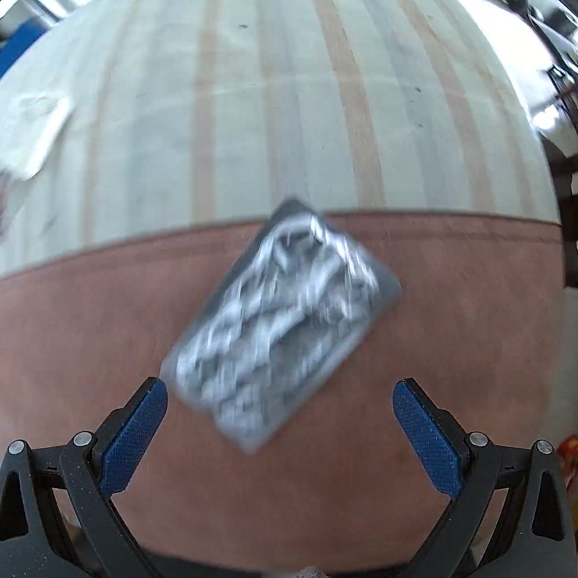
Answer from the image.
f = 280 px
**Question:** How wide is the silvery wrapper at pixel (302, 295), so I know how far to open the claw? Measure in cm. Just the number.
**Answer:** 6.3

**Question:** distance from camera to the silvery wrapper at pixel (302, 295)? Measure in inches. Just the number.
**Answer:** 4.4

